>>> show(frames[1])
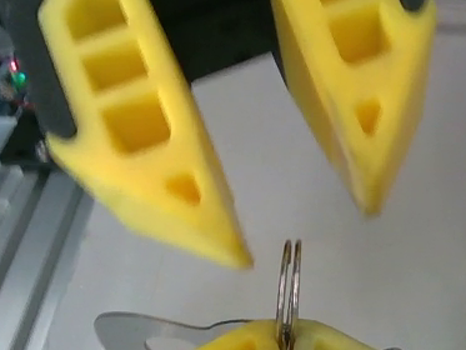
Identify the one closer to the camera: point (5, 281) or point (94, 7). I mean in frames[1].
Point (94, 7)
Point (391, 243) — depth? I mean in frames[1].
12.1 in
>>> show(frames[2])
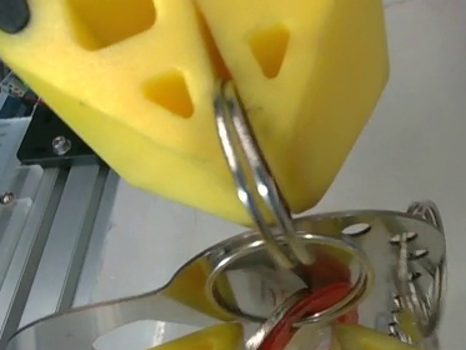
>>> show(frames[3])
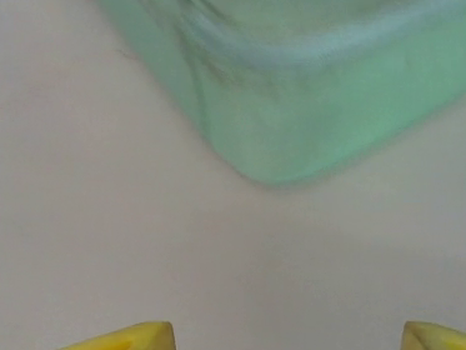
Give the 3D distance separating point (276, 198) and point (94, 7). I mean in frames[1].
9.9 in
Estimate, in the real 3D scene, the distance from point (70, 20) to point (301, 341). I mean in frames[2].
3.0 in
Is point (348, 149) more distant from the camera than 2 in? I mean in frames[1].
Yes
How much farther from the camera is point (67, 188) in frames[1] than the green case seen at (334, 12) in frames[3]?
7.2 in
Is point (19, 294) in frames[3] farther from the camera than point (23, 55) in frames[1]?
Yes
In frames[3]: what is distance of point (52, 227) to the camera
9.5 in
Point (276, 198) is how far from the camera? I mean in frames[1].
13.4 in
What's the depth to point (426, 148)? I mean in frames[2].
12.2 in
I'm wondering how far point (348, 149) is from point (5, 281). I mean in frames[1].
11.4 in
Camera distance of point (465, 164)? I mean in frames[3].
9.5 in
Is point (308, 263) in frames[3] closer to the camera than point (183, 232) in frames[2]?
Yes
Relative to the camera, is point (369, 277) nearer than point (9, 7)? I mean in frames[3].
Yes
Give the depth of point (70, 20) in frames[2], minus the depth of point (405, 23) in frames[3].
-4.7 in
